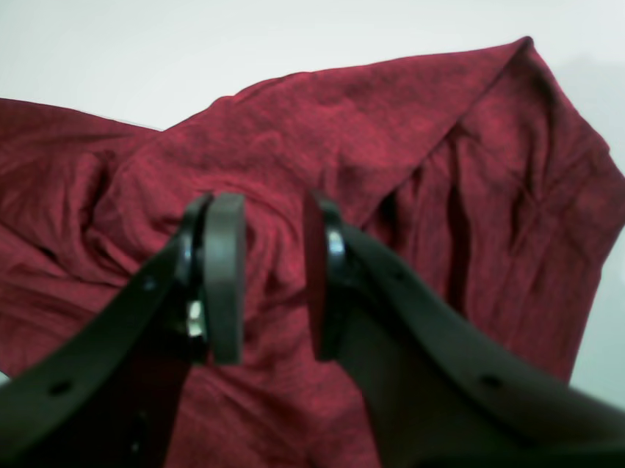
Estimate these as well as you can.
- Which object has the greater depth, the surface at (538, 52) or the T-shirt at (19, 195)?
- the T-shirt at (19, 195)
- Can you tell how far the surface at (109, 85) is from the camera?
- about 23.9 cm
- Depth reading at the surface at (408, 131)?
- about 18.6 cm
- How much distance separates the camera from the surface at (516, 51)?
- about 17.6 cm
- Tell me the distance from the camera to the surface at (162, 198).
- about 21.1 cm
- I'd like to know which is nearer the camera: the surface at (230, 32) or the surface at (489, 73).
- the surface at (489, 73)
